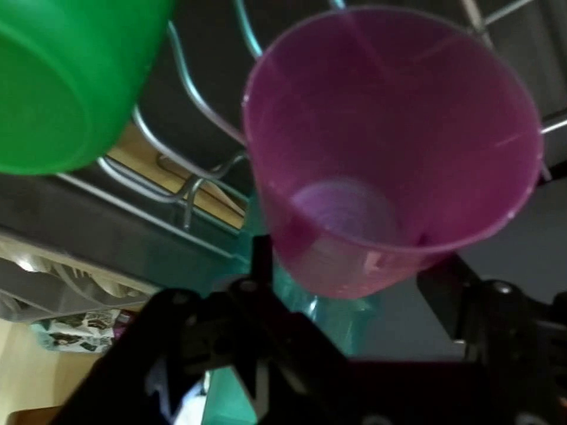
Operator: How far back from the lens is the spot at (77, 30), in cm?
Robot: 9.2 cm
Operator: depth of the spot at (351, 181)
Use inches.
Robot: 7.3 in
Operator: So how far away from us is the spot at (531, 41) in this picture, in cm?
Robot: 18.8 cm
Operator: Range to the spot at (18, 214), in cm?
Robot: 18.9 cm
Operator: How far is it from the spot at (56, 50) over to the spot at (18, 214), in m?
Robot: 0.128 m
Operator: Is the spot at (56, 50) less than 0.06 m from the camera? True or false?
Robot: false
